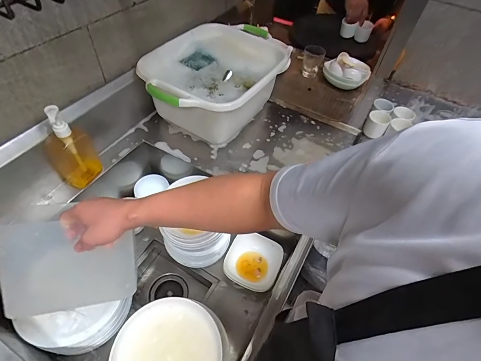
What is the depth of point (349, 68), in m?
1.038
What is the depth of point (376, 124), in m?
0.891
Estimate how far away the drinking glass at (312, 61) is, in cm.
113.0
